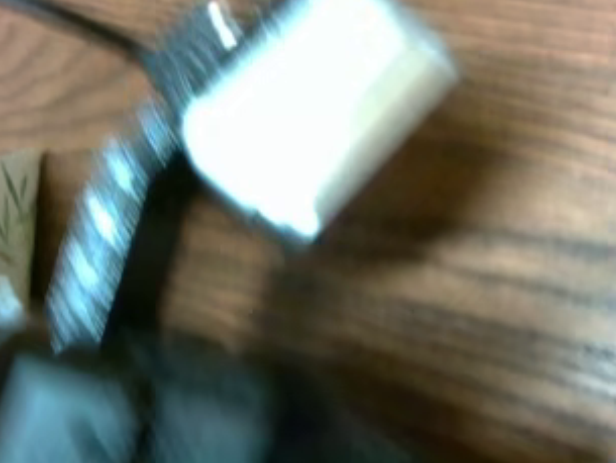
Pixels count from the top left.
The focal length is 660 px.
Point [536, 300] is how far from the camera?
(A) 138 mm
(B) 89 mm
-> A
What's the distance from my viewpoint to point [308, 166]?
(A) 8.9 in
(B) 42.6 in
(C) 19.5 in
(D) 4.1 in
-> D
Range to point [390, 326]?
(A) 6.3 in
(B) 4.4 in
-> A
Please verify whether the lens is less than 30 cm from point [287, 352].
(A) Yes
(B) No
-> A
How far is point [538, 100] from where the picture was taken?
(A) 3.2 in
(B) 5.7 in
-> B
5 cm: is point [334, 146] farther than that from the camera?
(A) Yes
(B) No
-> A
